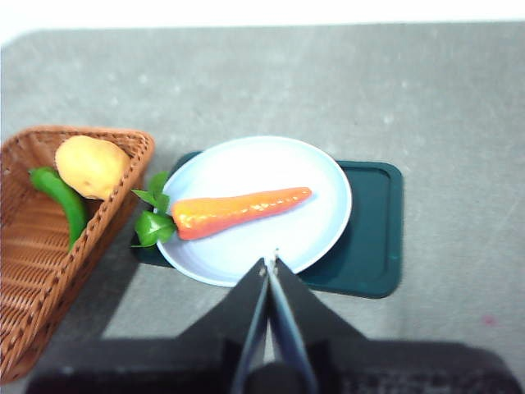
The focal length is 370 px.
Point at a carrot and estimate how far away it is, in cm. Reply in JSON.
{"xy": [199, 217], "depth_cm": 34.6}
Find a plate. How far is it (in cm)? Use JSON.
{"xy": [248, 164], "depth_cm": 43.0}
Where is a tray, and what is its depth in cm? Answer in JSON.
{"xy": [362, 266], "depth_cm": 33.2}
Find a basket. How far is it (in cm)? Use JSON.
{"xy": [28, 295], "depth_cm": 35.3}
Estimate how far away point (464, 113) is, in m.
0.46
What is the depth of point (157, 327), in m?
0.33
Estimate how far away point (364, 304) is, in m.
0.31
